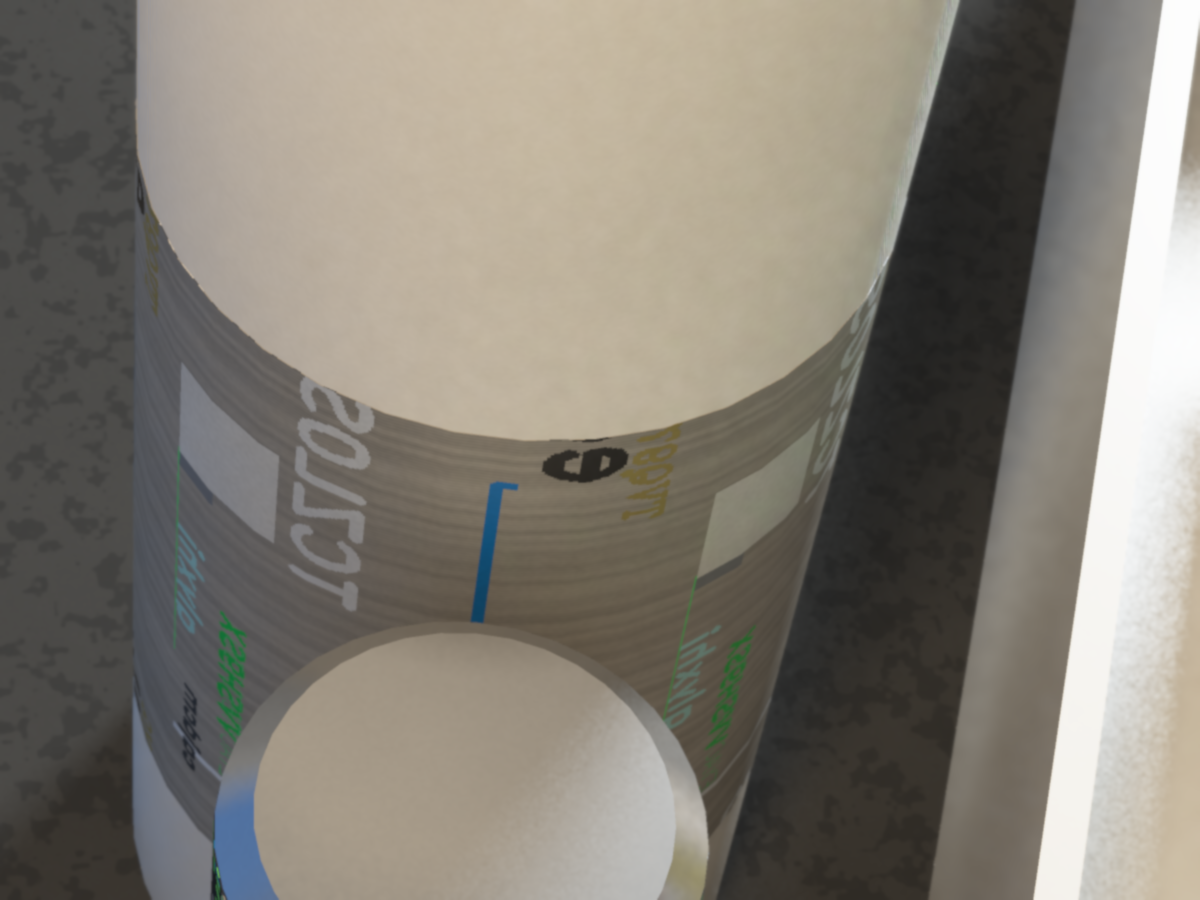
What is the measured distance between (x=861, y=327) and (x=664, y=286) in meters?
0.047

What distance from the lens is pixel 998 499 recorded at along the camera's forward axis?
58.5 cm

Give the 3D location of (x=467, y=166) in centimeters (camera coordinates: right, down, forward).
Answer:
(-1.3, -2.8, 36.4)

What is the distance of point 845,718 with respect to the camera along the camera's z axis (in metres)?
0.567

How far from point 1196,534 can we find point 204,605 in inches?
7.74

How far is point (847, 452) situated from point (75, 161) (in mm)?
136

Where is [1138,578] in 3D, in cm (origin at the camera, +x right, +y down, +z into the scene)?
(8.4, 2.0, 58.4)

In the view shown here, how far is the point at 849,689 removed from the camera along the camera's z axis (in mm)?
570

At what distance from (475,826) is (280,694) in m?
0.027

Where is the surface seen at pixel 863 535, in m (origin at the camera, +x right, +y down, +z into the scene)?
(0.041, 0.013, 0.587)

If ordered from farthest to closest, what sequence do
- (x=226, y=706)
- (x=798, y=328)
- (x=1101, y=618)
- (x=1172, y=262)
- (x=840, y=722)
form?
(x=1172, y=262) > (x=840, y=722) > (x=226, y=706) > (x=1101, y=618) > (x=798, y=328)

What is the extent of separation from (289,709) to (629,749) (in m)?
0.037

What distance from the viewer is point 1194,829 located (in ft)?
1.831

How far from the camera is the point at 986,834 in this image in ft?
1.588

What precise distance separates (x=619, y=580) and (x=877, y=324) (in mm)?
194

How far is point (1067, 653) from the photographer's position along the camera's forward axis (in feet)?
1.428

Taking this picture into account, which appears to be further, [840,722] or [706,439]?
[840,722]

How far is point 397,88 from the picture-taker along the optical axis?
35.8cm

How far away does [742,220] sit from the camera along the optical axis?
0.376m

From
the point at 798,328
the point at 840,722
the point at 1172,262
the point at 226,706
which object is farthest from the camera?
the point at 1172,262

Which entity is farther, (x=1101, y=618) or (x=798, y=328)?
(x=1101, y=618)

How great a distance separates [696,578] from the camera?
1.422 ft

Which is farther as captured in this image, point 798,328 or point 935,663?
point 935,663
